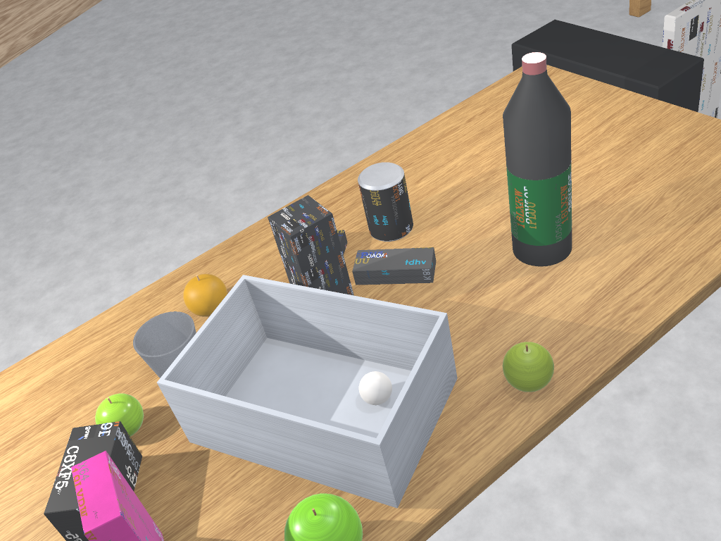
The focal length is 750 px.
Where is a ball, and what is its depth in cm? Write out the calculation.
Pixel: (375, 388)
Endpoints: (375, 371), (375, 404)
Size in pixels = 404 − 371 = 33 px
True size ≈ 4.1 cm
Depth = focal length × true size ÷ size in pixels = 750 × 4.1 ÷ 33 = 93.2 cm
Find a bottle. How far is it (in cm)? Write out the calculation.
Pixel: (538, 166)
Endpoints: (506, 159), (570, 158)
Size in pixels = √((570 − 506)² + (159 − 158)²) = 64 px
True size ≈ 8.4 cm
Depth = focal length × true size ÷ size in pixels = 750 × 8.4 ÷ 64 = 98.4 cm
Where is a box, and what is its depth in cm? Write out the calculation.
Pixel: (394, 266)
Endpoints: (393, 249), (394, 283)
Size in pixels = √((394 − 393)² + (283 − 249)²) = 34 px
True size ≈ 5.5 cm
Depth = focal length × true size ÷ size in pixels = 750 × 5.5 ÷ 34 = 121.3 cm
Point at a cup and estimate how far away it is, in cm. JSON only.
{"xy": [163, 339], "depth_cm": 108.6}
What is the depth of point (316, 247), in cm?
100.8
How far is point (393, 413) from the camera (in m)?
0.806
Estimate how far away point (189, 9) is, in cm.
427.0
